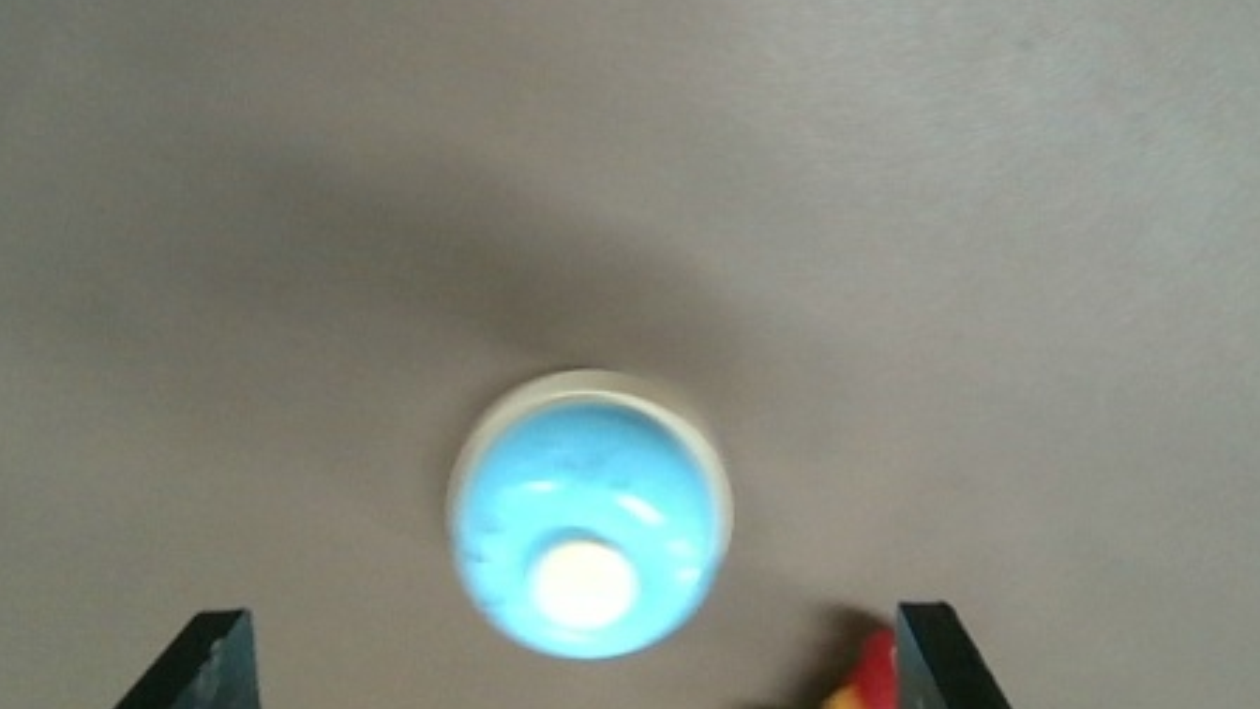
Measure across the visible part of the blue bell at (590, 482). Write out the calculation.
Real size ≈ 6.4 cm
Endpoints: (590, 369), (590, 659)
Size in pixels = 659 − 369 = 290 px
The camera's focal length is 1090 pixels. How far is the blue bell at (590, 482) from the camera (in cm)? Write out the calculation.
Distance = focal length × real size / size in pixels = 1090 × 6.4 / 290 = 24.1 cm
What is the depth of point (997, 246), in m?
0.254
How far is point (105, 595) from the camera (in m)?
0.272
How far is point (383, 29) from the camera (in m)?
0.244
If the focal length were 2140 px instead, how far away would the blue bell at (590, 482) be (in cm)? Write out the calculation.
Distance = focal length × real size / size in pixels = 2140 × 6.4 / 290 = 47.2 cm
